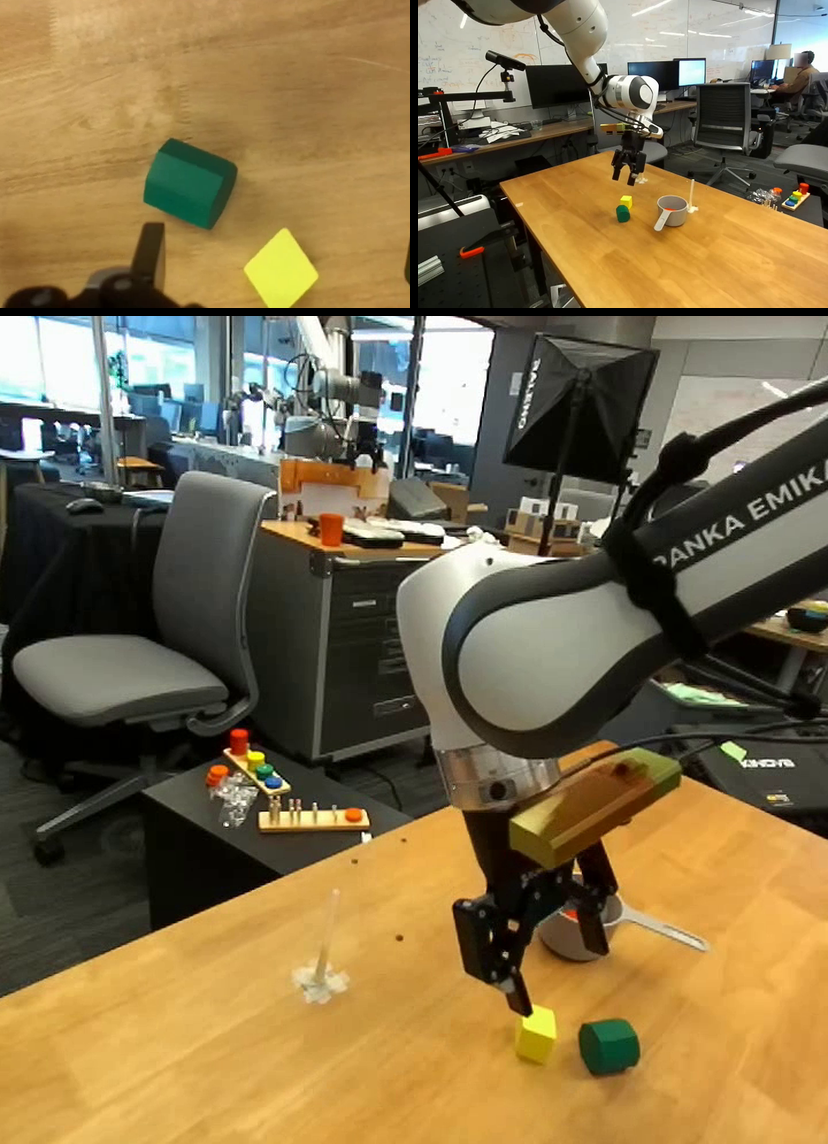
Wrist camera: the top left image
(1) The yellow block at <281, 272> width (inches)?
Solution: Around 1.1 inches across.
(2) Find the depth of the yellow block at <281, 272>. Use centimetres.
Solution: Somewhere near 21.3 centimetres.
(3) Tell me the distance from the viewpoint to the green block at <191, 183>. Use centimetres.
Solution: Somewhere near 22.3 centimetres.
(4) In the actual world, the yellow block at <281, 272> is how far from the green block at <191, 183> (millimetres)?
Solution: Around 61 millimetres, point to point.
